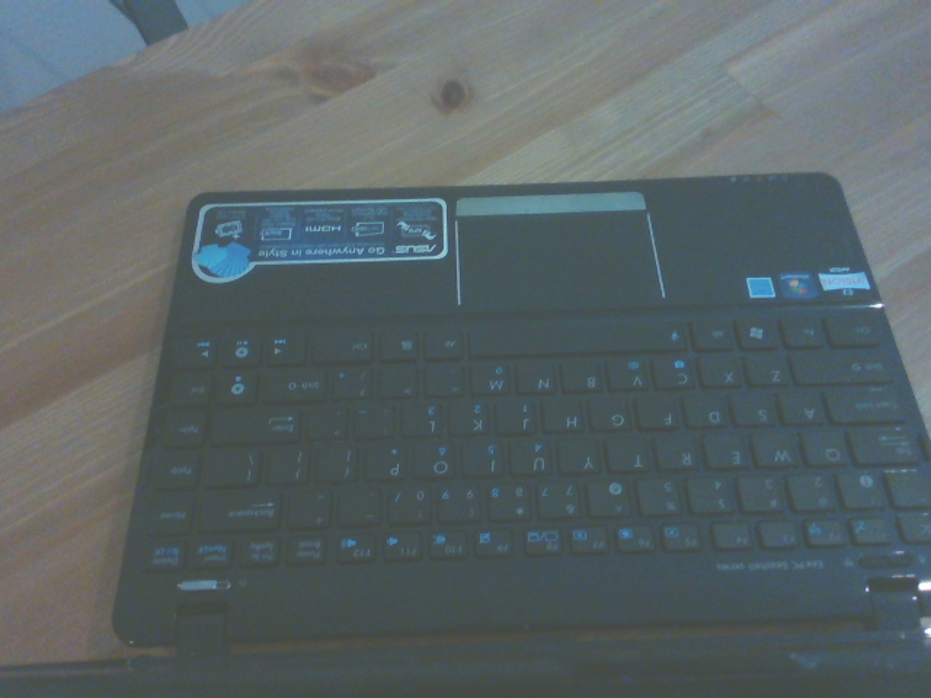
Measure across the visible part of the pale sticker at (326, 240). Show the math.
Real span ≈ 10.7 cm
Edges: (193, 243), (446, 238)
Span in the image = √((446 − 193)² + (243 − 238)²) = 253 px
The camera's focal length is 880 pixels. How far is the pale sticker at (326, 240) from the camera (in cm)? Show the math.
Depth = focal length × real span / span in the image = 880 × 10.7 / 253 = 37.2 cm
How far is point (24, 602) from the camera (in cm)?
31.9
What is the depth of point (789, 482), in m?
0.319
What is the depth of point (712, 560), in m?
0.305
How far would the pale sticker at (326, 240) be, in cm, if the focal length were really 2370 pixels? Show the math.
Depth = focal length × real span / span in the image = 2370 × 10.7 / 253 = 100.2 cm
